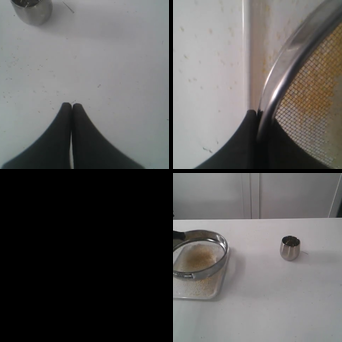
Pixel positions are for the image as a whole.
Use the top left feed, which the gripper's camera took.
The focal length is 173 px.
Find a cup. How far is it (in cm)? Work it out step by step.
Position in the image: (31, 10)
Edge pixels: (15, 12), (51, 12)
Size in pixels = 51 - 15 = 36 px
Actual size: about 7.5 cm
Depth = focal length * actual size / size in pixels = 173 * 7.5 / 36 = 36.0 cm
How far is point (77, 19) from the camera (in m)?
0.406
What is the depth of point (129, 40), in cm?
38.6
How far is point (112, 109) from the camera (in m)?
0.353
